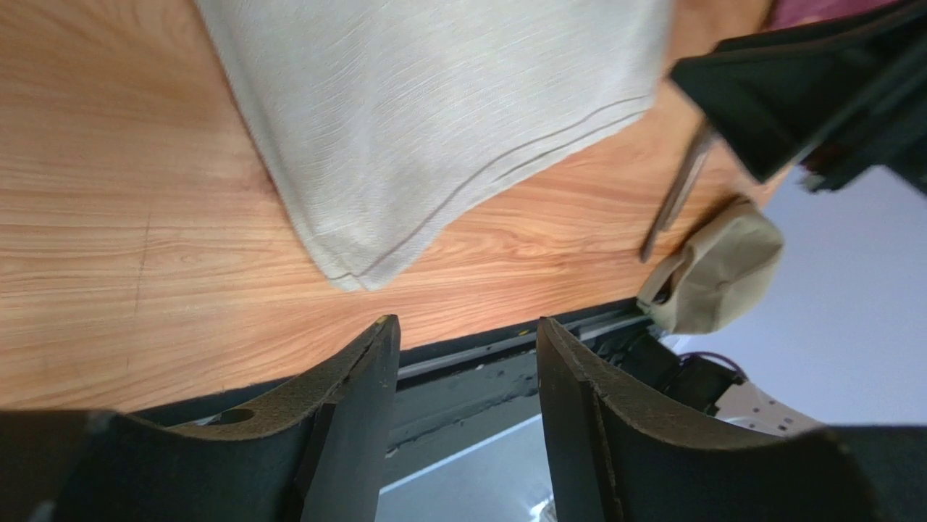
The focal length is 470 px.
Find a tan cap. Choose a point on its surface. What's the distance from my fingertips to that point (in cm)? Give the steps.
Where the fingertips would meet: at (467, 325), depth ≈ 14.9 cm
Tan cap: at (718, 272), depth ≈ 56.6 cm
Ahead = object depth - fingertip depth = 56.6 - 14.9 = 41.7 cm
Right of the fingertips ≈ 30.0 cm
Down from the fingertips ≈ -1.1 cm
Total distance = √(ahead² + right² + down²) = √(41.7² + 30.0² + (-1.1)²) = 51.4 cm
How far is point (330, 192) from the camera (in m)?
0.21
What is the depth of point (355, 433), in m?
0.09
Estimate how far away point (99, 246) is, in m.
0.16
